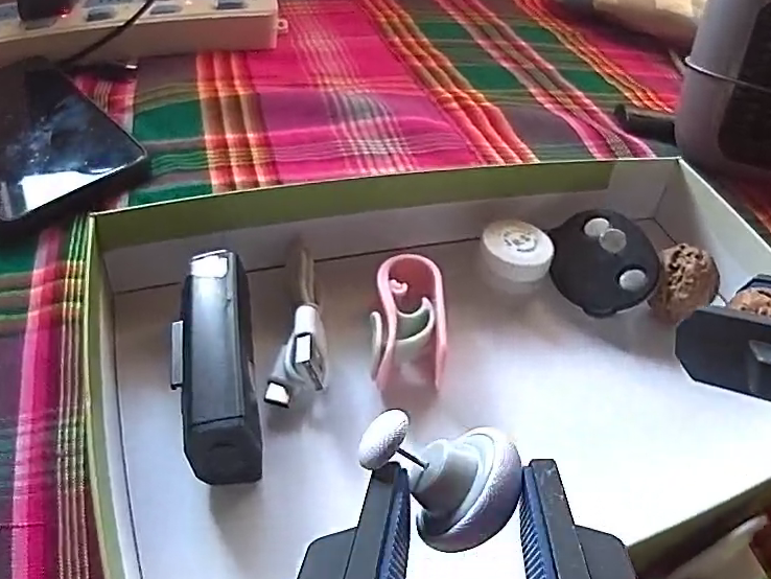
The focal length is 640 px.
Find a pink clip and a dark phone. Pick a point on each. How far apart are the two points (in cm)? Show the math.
Pink clip: pixel (407, 325), depth ≈ 20.1 cm
Dark phone: pixel (36, 151), depth ≈ 23.7 cm
Offset in the image plane ≈ 19.1 cm
Depth offset = 23.7 − 20.1 = 3.6 cm
Total distance = √(offset in the image plane² + depth offset²) = √(19.1² + 3.6²) = 19.4 cm
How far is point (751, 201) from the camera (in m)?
0.335
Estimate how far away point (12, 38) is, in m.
0.289
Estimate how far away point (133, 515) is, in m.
0.150
